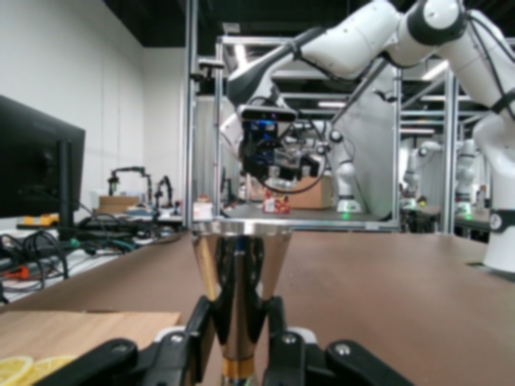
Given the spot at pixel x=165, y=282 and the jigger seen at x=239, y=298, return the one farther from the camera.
spot at pixel x=165, y=282
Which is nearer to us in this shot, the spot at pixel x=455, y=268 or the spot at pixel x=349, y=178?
spot at pixel x=455, y=268
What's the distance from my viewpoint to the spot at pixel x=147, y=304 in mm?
499
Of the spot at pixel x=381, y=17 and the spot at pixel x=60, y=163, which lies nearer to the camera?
spot at pixel x=381, y=17
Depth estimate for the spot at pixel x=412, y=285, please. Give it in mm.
627
